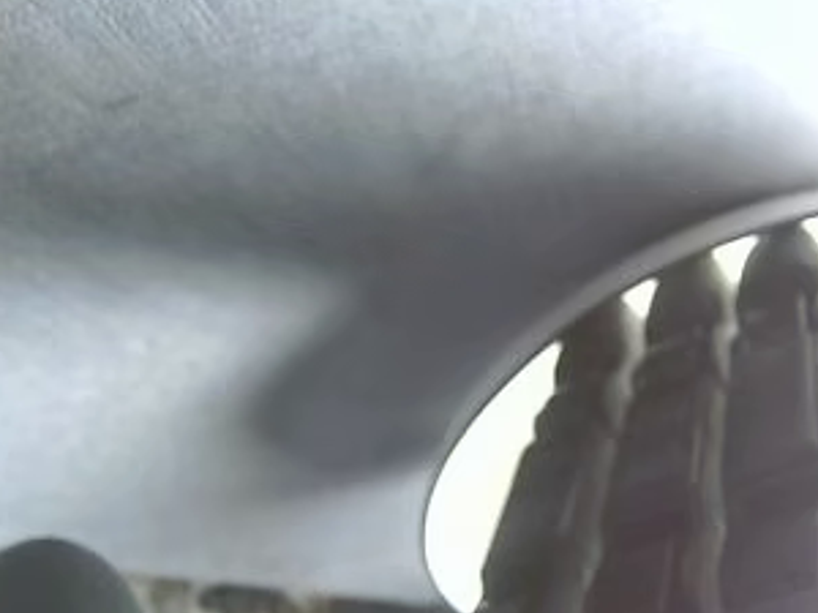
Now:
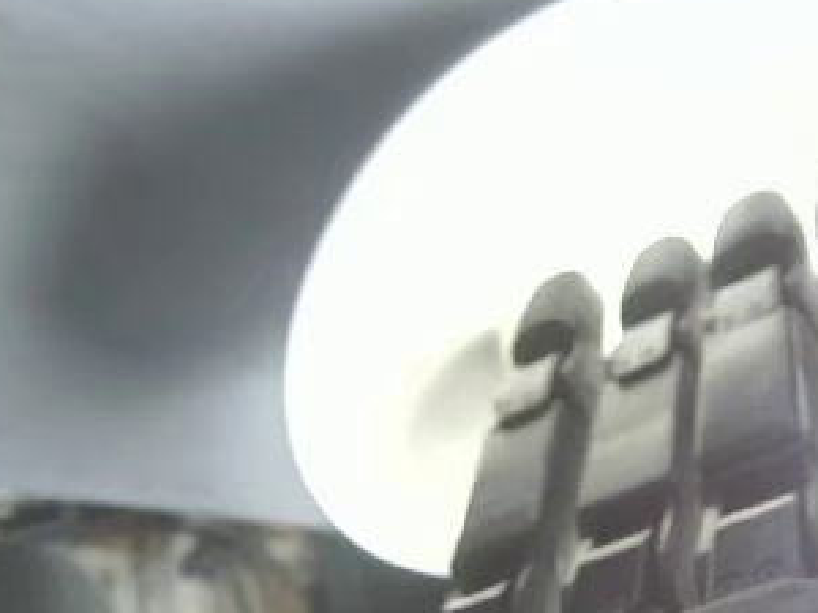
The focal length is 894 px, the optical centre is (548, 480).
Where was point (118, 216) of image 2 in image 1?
[305, 371]
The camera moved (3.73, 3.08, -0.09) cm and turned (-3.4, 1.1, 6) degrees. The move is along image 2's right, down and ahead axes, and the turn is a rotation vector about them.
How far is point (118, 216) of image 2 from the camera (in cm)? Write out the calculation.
In image 1: (305, 371)
Lens distortion: small
With the camera's turn undone = (305, 371) rotated by (3.4, -1.1, -6) degrees = (271, 343)
Parallax in x = 271 - 118 = 153 px
Pixels from centre = 271 - 548 = -277 px
Depth = (focal length * move right - pixels from centre * move ahead) / parallax = (894 * 3.73 - (-277) * (-0.09)) / 153 = (3334.62 - 24.93) / 153 = 3309.69 / 153 = 21.6 cm
